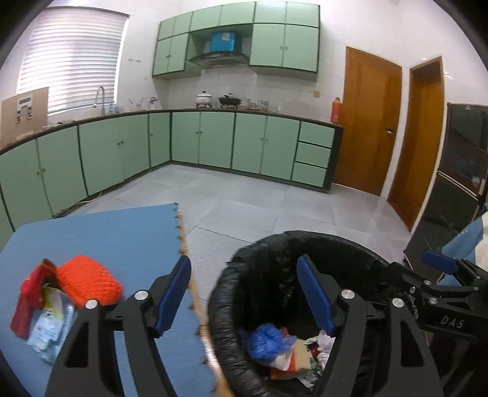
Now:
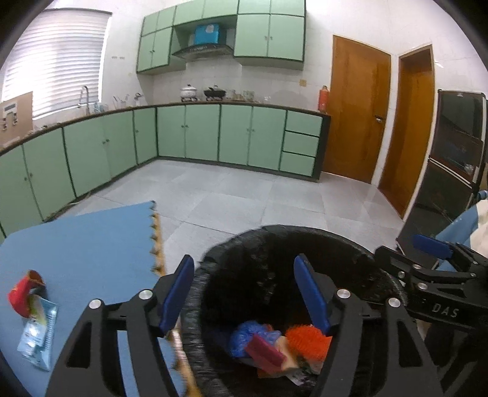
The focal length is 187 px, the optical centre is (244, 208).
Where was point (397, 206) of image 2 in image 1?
[405, 219]
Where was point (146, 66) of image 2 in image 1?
[162, 71]
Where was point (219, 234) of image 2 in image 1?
[231, 241]
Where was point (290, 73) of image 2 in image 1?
[304, 84]
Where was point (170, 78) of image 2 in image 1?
[185, 83]
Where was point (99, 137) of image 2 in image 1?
[114, 138]
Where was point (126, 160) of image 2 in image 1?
[139, 162]
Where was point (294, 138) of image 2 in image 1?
[306, 149]
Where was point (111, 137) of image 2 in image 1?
[126, 139]
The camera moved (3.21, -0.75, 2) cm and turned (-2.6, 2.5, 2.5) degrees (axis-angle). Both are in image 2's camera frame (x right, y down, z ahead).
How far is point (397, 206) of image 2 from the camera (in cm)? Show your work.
Match in image 1: (405, 219)
Lens distortion: too large to triangulate
Estimated depth: about 157.9 cm
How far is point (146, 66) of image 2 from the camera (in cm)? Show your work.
Match in image 1: (162, 71)
Lens distortion: too large to triangulate
Estimated depth: about 175.8 cm
